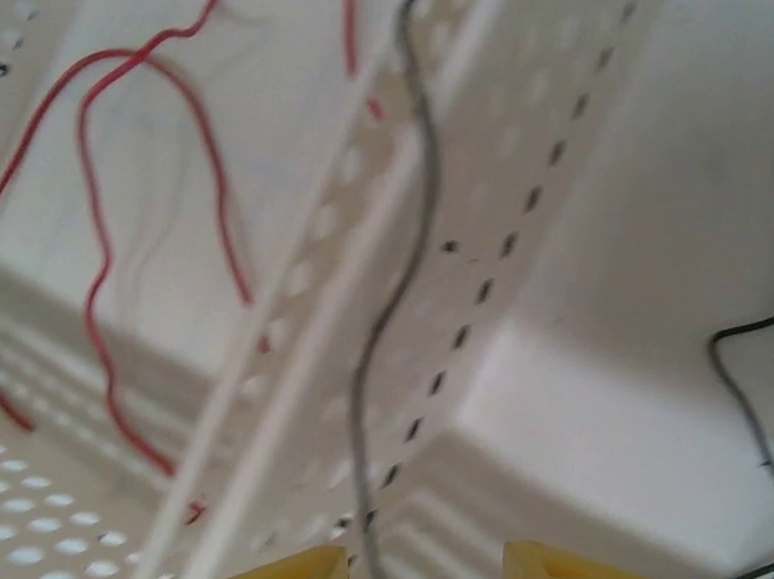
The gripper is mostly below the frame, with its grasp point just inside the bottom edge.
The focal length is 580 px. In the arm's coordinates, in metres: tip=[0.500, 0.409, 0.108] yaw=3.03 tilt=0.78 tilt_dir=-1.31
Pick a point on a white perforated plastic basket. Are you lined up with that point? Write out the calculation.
White perforated plastic basket: at (532, 413)
Spot straight below the gripper: (522, 543)
Offset right in the picture: about 0.006 m
Offset up in the picture: about 0.037 m
Picture right, in the arm's axes = (cos(yaw), sin(yaw)) = (cos(3.03), sin(3.03)) = (-0.994, 0.111)
Picture up, in the arm's axes = (-sin(yaw), cos(yaw)) = (-0.111, -0.994)
Move = offset right * picture right + offset up * picture up = 0.006 * (-0.994, 0.111) + 0.037 * (-0.111, -0.994) = (-0.010, -0.036) m
Target = tip + move = (0.500, 0.409) + (-0.010, -0.036) = (0.490, 0.373) m
Distance to move = sqrt((-0.010)^2 + (-0.036)^2) = 0.037 m
Lined up (within 0.02 m)? 0.037 >= 0.02, so no
